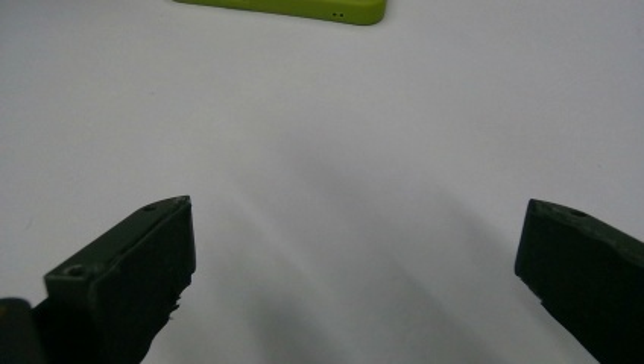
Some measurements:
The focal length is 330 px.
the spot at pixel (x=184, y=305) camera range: 11.9 centimetres
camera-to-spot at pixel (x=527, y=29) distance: 21.1 centimetres
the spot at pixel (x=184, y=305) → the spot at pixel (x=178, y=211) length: 5.9 centimetres
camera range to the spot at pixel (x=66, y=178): 15.0 centimetres
